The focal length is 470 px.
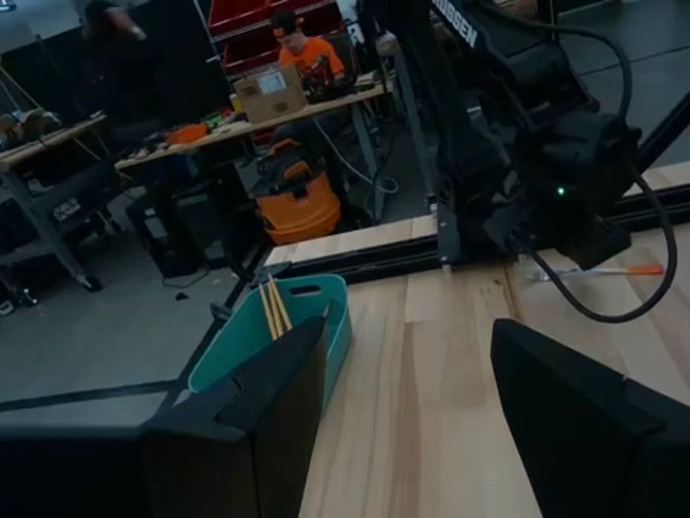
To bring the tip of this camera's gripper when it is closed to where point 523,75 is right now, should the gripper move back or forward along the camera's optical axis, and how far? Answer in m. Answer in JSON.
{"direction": "forward", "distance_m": 0.313}

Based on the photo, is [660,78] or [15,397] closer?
[15,397]

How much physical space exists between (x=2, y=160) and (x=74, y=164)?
57.1 cm

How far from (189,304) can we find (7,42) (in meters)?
3.501

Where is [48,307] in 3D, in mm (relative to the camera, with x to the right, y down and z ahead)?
(-2073, 339, 3372)

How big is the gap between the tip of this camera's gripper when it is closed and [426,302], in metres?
0.529

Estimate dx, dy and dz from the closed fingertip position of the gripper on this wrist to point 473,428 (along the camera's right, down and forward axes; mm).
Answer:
(106, 142, 327)

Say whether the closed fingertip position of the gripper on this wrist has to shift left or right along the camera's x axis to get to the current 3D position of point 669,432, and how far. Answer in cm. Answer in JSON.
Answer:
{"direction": "right", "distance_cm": 2.3}

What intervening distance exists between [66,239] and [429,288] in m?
3.682

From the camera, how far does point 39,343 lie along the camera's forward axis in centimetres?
292.2

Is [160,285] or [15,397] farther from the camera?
[160,285]

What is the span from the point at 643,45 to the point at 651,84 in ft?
3.430

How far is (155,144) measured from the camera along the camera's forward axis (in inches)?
120.58

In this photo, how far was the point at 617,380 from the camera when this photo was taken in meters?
0.071

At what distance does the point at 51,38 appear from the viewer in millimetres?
4319

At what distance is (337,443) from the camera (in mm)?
473

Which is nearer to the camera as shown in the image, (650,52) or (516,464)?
(516,464)

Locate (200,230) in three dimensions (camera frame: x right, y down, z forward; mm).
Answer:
(-885, -172, 2930)

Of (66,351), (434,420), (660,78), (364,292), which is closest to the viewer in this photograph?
(434,420)

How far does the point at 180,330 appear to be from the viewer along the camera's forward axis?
2525 millimetres

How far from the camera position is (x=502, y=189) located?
24.23 inches

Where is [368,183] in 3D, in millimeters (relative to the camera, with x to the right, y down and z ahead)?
(164, -507, 3138)

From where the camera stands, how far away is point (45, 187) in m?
3.427

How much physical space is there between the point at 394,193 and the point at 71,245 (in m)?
2.522

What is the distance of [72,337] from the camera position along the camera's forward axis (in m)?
2.855

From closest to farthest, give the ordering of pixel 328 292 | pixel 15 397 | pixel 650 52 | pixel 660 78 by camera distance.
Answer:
1. pixel 328 292
2. pixel 15 397
3. pixel 660 78
4. pixel 650 52

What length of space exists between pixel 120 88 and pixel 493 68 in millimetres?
4119
